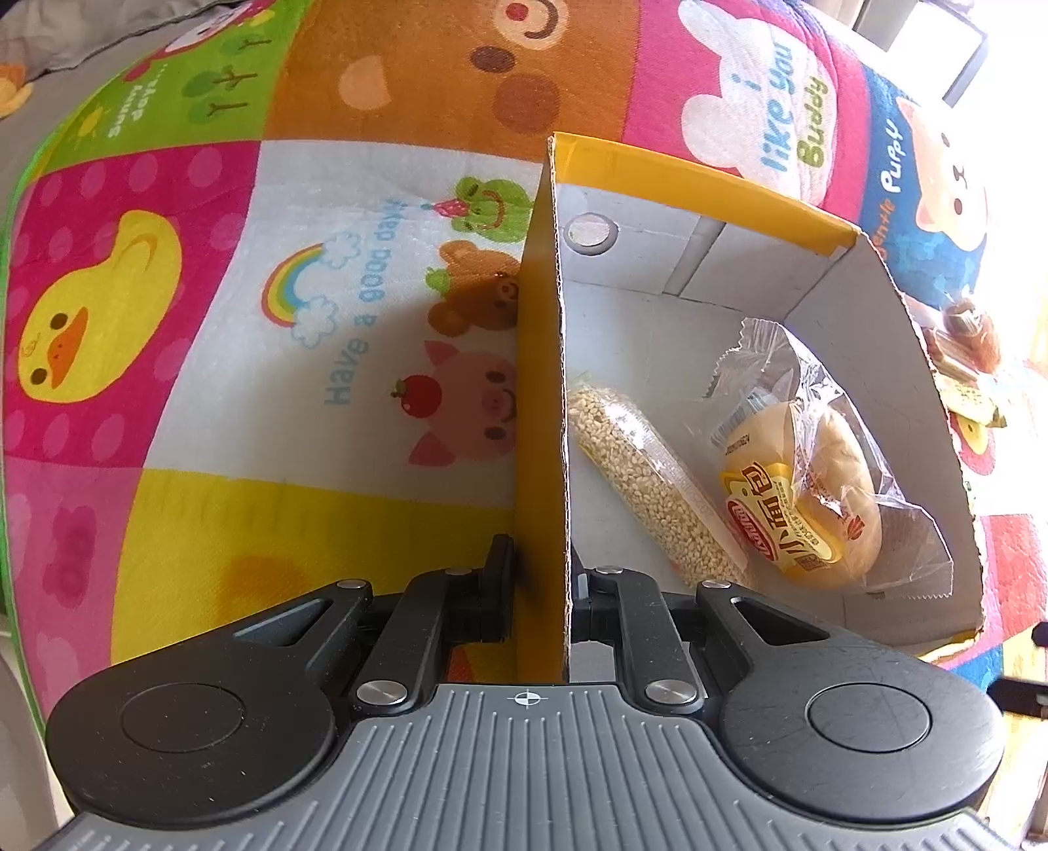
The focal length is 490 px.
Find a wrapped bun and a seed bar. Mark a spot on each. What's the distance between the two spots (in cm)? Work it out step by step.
Wrapped bun: pixel (803, 498), depth ≈ 13.0 cm
Seed bar: pixel (646, 485), depth ≈ 16.2 cm
Gap across the image ≈ 4.3 cm
Depth gap = 16.2 − 13.0 = 3.2 cm
Total distance = √(gap across the image² + depth gap²) = √(4.3² + 3.2²) = 5.4 cm
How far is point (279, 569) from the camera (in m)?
0.148
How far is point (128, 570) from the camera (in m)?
0.134
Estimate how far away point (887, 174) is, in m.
0.269
